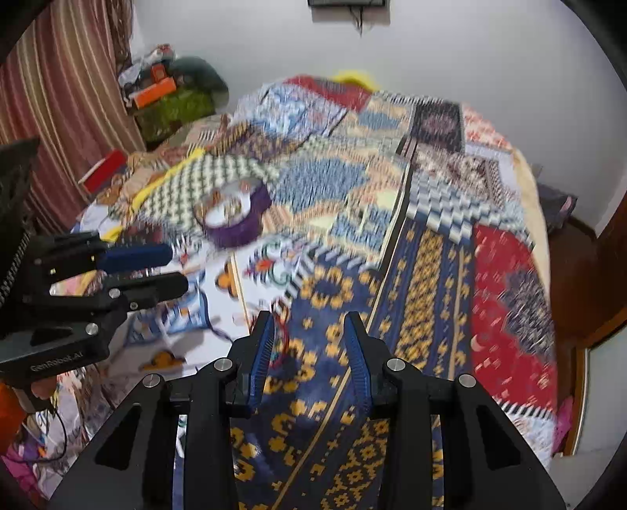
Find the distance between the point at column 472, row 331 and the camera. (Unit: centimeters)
The estimated depth of the point at column 472, row 331 from the camera is 16.0 cm.
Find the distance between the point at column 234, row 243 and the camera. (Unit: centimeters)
The estimated depth of the point at column 234, row 243 from the camera is 25.6 cm.
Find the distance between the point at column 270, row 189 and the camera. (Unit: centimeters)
The estimated depth of the point at column 270, row 189 from the camera is 32.2 cm.
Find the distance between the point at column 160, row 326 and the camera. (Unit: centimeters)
The estimated depth of the point at column 160, row 326 from the camera is 17.3 cm.
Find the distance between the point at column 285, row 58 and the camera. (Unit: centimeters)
The estimated depth of the point at column 285, row 58 from the camera is 107.2 cm.
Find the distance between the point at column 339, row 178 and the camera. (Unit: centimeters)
The estimated depth of the point at column 339, row 178 from the camera is 30.3 cm.
